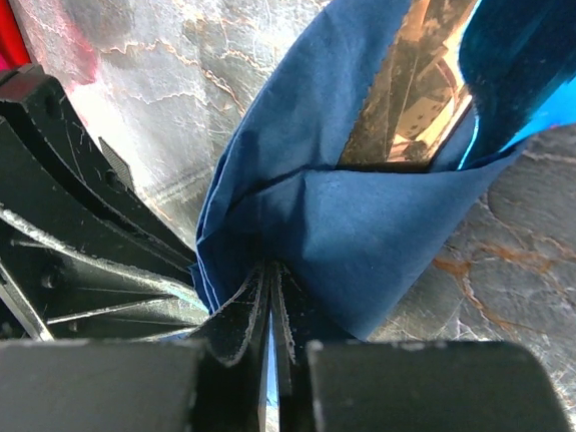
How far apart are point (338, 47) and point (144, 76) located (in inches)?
4.22

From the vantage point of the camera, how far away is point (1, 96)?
11.4cm

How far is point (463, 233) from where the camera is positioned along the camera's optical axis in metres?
0.084

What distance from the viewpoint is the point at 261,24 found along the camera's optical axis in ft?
0.318

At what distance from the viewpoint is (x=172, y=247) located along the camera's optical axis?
0.502 ft

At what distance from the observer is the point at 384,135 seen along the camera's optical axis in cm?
8.6

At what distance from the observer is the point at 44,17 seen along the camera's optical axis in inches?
8.42

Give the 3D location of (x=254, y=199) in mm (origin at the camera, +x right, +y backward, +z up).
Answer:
(-10, -119, 5)

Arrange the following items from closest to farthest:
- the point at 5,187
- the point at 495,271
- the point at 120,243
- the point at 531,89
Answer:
the point at 531,89 < the point at 495,271 < the point at 5,187 < the point at 120,243

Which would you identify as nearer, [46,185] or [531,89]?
[531,89]

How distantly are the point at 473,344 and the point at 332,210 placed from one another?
0.226ft

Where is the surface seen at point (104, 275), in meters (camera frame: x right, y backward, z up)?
(-0.069, -0.146, -0.022)

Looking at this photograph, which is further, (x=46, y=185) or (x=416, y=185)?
(x=46, y=185)

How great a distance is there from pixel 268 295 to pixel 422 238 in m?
0.046

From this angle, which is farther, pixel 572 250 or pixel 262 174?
pixel 262 174

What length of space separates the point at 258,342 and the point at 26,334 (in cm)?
12.2

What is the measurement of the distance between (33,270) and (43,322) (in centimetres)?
2.2

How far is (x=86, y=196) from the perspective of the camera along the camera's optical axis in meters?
0.134

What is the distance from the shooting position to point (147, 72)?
0.155 meters

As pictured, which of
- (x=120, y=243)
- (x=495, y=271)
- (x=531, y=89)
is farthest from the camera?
(x=120, y=243)

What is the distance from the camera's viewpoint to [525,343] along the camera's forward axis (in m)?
0.087

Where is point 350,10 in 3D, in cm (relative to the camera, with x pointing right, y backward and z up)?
(1.2, -7.4, 3.9)

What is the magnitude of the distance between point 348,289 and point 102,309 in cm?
9.7
